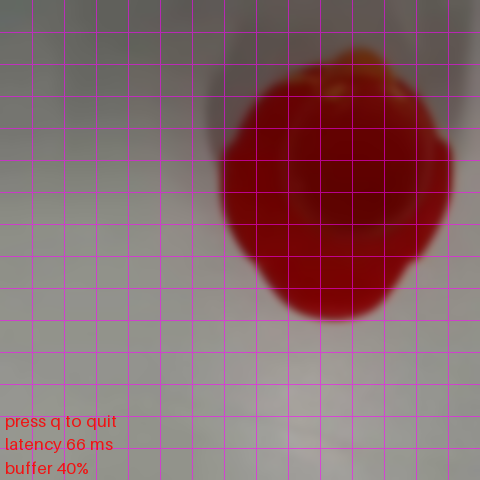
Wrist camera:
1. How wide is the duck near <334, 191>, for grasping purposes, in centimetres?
4.6 cm
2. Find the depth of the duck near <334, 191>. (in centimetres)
11.8 cm
